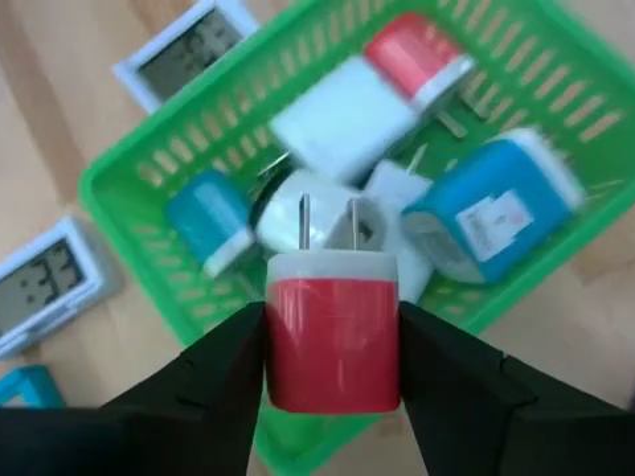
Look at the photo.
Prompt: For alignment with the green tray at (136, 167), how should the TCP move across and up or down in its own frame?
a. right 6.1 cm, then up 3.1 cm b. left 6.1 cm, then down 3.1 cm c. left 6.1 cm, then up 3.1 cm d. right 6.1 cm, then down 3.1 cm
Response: c

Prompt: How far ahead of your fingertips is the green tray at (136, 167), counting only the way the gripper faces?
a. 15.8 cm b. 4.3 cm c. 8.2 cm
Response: b

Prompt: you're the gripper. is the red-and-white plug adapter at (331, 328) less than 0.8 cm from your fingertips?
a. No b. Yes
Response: a

